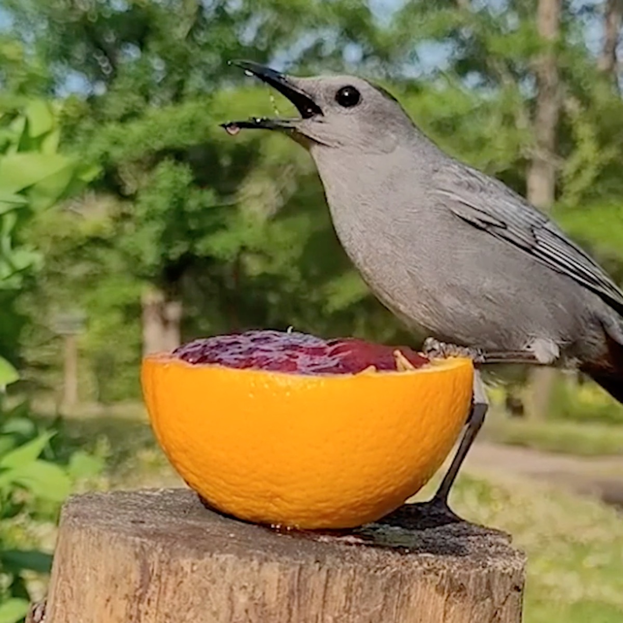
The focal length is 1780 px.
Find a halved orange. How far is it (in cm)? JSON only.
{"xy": [306, 436], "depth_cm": 41.4}
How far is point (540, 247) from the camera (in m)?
0.52
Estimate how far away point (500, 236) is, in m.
0.51
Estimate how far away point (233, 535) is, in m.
0.43
